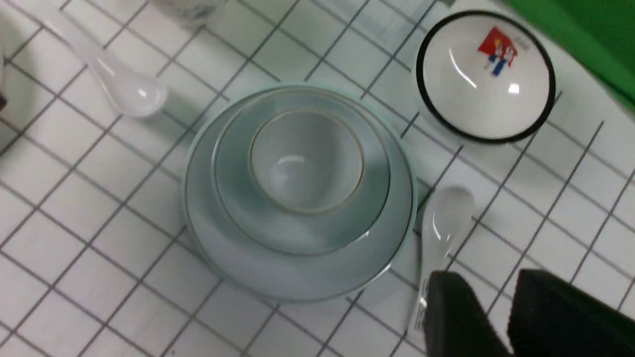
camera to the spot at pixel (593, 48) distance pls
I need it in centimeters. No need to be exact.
It's 41 cm away.
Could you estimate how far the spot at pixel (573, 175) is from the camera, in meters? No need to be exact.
Around 0.40 m.
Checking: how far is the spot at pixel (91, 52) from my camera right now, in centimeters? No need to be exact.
36 cm from the camera.
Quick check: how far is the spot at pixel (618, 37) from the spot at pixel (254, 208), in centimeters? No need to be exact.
Around 34 cm.
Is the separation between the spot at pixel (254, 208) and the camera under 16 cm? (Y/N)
N
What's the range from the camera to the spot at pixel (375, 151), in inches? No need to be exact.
The camera is 13 in from the spot at pixel (375, 151).
